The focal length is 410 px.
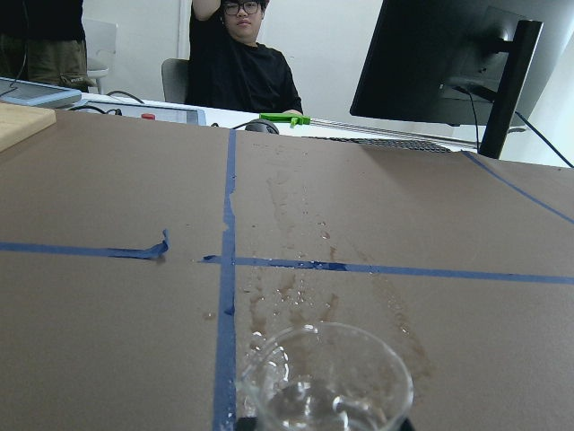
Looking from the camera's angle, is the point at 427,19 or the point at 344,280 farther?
the point at 427,19

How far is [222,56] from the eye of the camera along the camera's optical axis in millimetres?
1629

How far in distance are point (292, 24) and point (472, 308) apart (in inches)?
93.98

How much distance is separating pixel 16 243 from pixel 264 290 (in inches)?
6.74

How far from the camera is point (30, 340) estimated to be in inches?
8.05

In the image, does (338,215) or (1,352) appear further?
(338,215)

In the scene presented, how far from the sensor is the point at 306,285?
11.24 inches

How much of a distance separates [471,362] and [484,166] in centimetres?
51.2

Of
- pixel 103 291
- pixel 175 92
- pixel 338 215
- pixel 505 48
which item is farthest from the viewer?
pixel 175 92

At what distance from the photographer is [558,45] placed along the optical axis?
2.782 ft

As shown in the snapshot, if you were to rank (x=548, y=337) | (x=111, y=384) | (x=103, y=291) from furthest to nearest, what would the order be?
1. (x=548, y=337)
2. (x=103, y=291)
3. (x=111, y=384)

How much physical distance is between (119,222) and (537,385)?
0.303m

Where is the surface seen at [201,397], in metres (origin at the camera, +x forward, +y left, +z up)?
(0.189, 0.040, -0.084)

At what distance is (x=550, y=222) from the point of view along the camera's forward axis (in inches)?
18.93

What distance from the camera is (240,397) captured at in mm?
193

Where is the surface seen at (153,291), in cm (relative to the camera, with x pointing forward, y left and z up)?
(25.5, 8.3, -4.8)

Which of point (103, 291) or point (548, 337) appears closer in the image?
point (103, 291)

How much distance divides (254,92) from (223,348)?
150.7 cm

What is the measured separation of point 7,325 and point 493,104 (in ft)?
2.691

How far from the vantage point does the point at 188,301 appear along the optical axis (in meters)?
0.251

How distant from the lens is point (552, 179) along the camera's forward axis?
26.35 inches

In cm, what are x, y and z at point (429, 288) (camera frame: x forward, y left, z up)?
(30.5, -10.4, -5.5)

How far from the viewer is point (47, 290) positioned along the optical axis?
0.241 metres
